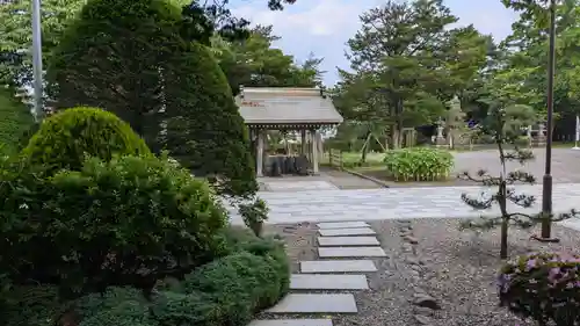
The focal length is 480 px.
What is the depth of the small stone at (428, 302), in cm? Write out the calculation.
Edge pixels: (413, 300), (440, 306)
True size ≈ 23.0 cm
Apparent size = √((440 - 413)² + (306 - 300)²) = 28 px
Depth = focal length · true size / apparent size = 480 · 23.0 / 28 = 394.3 cm
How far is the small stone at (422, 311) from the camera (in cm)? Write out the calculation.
Edge pixels: (413, 309), (433, 312)
True size ≈ 16.3 cm
Apparent size = √((433 - 413)² + (312 - 309)²) = 20 px
Depth = focal length · true size / apparent size = 480 · 16.3 / 20 = 391.2 cm
